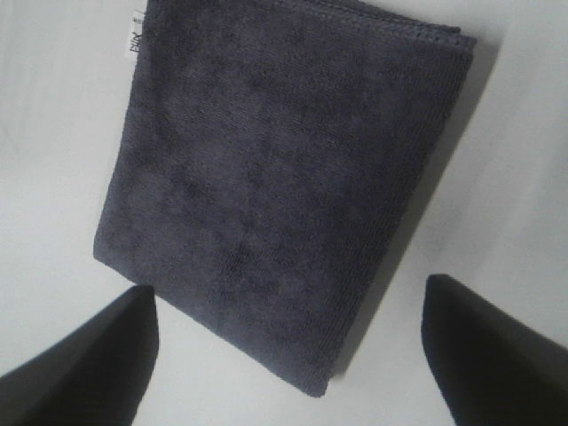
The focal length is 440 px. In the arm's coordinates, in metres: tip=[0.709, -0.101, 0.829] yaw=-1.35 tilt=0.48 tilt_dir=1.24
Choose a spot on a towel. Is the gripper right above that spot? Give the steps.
Towel: at (276, 186)
Spot straight below the gripper: (344, 258)
Gap right in the image ≈ -0.032 m
Gap up in the image ≈ 0.028 m
Image right, in the arm's axes = (cos(yaw), sin(yaw)) = (cos(-1.35), sin(-1.35)) = (0.219, -0.976)
Image up, in the arm's axes = (-sin(yaw), cos(yaw)) = (0.976, 0.219)
Move = gap right · image right + gap up · image up = -0.032 · (0.219, -0.976) + 0.028 · (0.976, 0.219) = (0.020, 0.037) m
Target = tip + move = (0.709, -0.101) + (0.020, 0.037) = (0.729, -0.064) m
Length of the move = √(0.020² + 0.037²) = 0.042 m
Lined up (within 0.02 m)? 0.042 ≥ 0.02, so no
